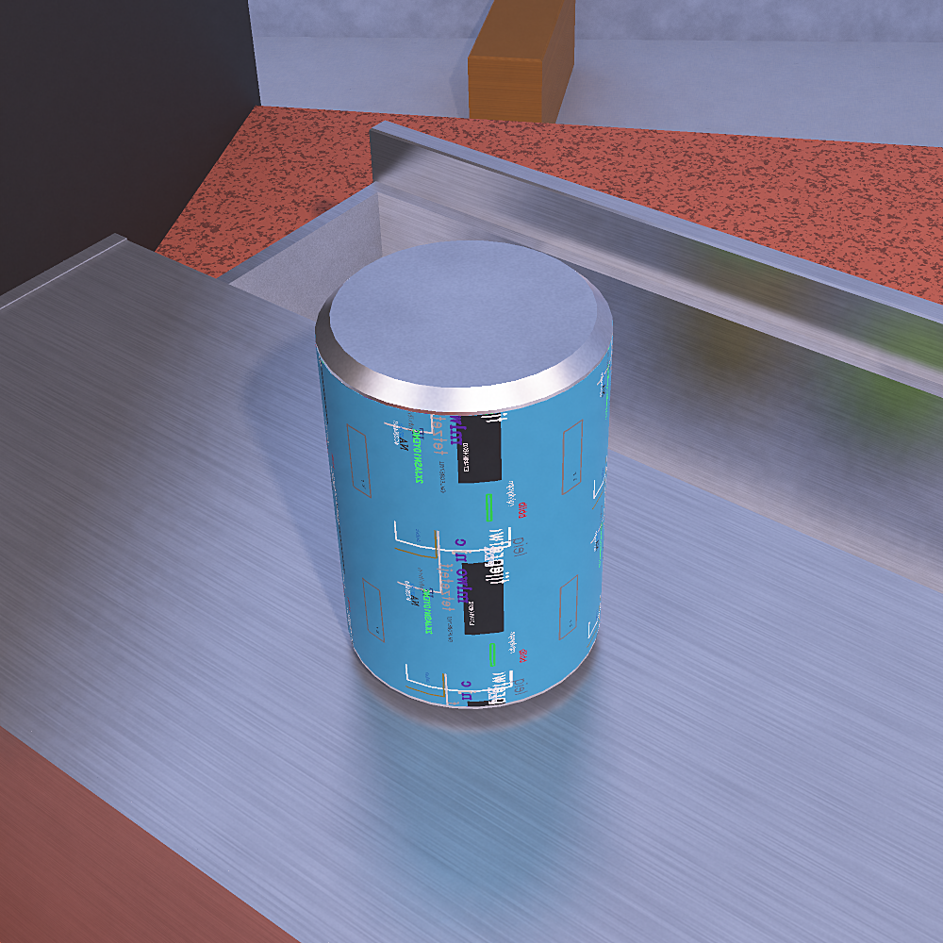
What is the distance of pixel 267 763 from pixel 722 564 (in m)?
0.152

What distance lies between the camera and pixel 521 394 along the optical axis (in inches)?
12.93

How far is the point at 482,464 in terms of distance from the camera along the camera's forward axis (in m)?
0.336

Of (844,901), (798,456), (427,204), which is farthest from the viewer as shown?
(427,204)

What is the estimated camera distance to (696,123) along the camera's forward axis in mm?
2806

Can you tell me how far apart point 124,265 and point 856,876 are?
1.245ft

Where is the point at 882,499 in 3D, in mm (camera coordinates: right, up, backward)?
(175, -12, -609)

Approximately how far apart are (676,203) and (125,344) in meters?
0.503

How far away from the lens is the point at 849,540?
0.633 meters

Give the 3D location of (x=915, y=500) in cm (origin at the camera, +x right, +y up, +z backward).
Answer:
(18.6, -1.2, -59.8)

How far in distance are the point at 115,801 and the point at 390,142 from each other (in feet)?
1.326

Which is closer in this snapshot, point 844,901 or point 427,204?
point 844,901

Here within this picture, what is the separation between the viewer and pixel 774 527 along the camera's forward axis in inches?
17.76

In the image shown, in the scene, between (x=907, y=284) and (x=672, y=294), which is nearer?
(x=672, y=294)

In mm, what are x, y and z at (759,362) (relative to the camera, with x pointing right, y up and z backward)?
(123, 47, -611)

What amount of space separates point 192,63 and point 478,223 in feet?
1.187

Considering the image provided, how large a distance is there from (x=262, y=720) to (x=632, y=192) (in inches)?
25.20

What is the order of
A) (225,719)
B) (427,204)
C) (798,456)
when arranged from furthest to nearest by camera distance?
1. (427,204)
2. (798,456)
3. (225,719)

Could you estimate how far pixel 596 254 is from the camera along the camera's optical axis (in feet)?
2.122

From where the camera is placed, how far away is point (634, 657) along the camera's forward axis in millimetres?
410

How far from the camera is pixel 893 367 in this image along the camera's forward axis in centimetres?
57.9

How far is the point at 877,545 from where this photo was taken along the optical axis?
0.624 m

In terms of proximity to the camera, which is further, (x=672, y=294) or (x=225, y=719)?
(x=672, y=294)
